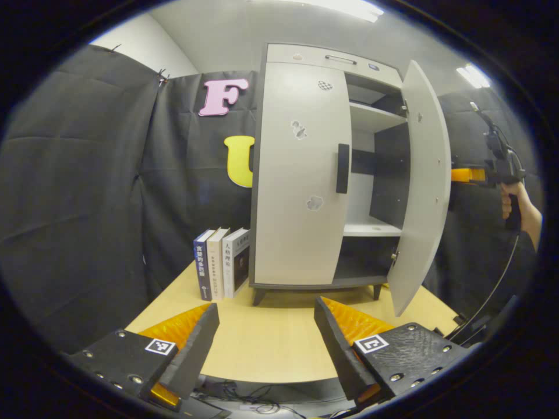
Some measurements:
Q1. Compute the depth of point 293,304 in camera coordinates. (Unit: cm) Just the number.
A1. 63.5

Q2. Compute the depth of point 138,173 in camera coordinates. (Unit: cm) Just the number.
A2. 86.5

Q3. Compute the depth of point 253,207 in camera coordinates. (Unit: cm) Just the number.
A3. 52.2

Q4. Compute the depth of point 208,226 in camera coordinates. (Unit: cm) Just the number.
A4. 100.4

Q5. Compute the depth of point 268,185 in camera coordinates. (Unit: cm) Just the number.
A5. 50.9

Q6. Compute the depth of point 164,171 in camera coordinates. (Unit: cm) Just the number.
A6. 90.7

